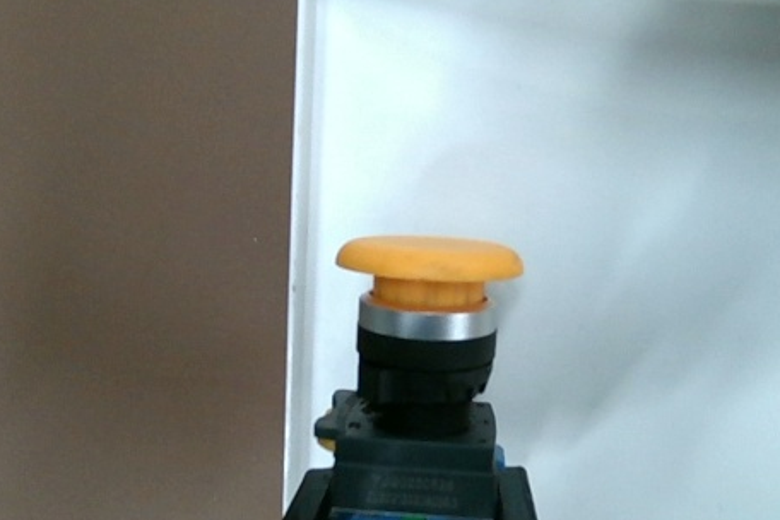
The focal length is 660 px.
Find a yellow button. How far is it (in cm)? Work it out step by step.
Location: (430, 274)
Edge pixels: (366, 273), (520, 273)
Size in the image = 520 - 366 = 154 px
Physical size ~ 3.6 cm
Depth = focal length * physical size / size in the image = 660 * 3.6 / 154 = 15.4 cm
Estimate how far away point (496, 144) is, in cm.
24.7
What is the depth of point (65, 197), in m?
0.399
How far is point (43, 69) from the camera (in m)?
0.383
